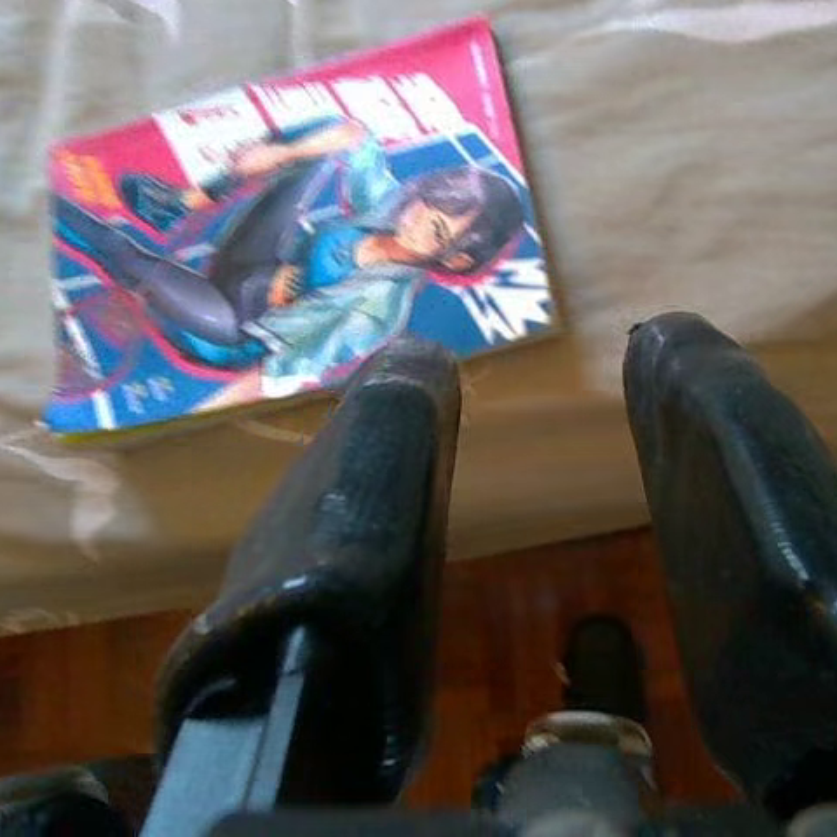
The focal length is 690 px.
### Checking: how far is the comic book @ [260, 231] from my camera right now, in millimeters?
Approximately 293 millimeters.

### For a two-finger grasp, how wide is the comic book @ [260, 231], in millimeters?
Approximately 208 millimeters.

